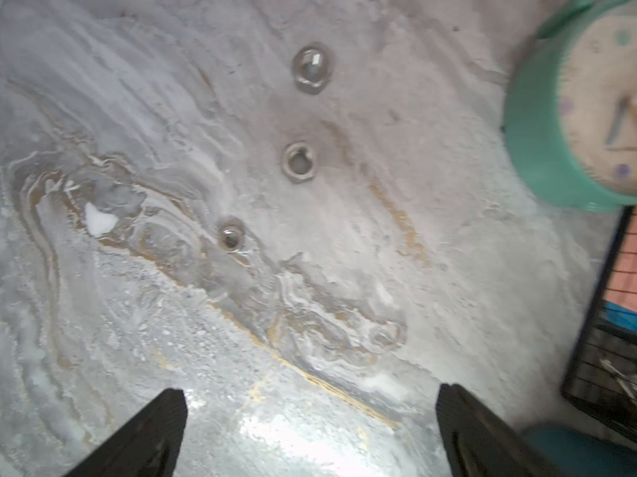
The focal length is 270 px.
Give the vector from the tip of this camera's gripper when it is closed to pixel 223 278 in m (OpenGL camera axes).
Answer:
(-0.063, 0.027, -0.087)

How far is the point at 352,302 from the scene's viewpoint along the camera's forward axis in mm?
192

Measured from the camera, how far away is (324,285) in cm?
19.0

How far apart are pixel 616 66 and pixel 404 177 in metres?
0.142

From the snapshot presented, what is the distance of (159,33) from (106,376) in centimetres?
21.5

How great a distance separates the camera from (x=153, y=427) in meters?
0.074

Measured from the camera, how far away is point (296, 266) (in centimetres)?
18.7

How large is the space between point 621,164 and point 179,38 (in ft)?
0.981

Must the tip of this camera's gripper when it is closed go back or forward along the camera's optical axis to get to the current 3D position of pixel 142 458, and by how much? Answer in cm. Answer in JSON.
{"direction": "back", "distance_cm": 2.4}

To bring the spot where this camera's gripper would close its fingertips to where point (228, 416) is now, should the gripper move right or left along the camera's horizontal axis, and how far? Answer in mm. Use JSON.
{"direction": "left", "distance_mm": 61}

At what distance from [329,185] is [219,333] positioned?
0.401ft

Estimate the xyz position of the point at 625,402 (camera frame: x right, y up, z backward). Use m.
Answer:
(0.235, -0.117, -0.208)

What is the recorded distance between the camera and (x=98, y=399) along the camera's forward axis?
0.565 feet

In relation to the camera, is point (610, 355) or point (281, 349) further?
point (610, 355)

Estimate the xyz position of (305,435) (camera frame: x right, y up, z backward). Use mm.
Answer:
(-10, -133, -190)

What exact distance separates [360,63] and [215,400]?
0.242 metres

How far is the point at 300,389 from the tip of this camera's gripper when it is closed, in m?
0.107

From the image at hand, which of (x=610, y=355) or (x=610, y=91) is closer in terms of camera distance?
(x=610, y=91)

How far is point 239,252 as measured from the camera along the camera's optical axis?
0.182 metres

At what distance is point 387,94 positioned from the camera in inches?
7.61

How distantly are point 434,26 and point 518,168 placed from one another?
0.375ft

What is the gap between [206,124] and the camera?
179 millimetres

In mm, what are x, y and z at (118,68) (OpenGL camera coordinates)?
(-130, 104, -172)

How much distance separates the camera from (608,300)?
0.208 m

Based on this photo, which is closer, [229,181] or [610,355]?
[229,181]
